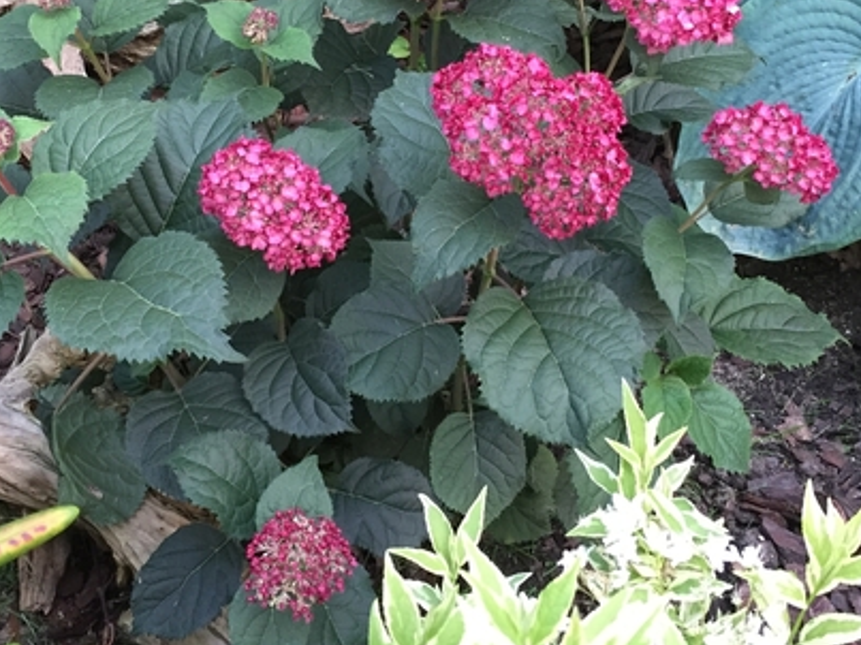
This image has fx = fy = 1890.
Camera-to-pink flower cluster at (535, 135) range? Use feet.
5 feet.

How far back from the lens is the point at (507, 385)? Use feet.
5 feet.

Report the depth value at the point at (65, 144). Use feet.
5 feet.

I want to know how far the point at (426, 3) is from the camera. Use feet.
5 feet.

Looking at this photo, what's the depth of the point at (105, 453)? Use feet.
5 feet.

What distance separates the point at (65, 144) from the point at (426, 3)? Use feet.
1 foot.

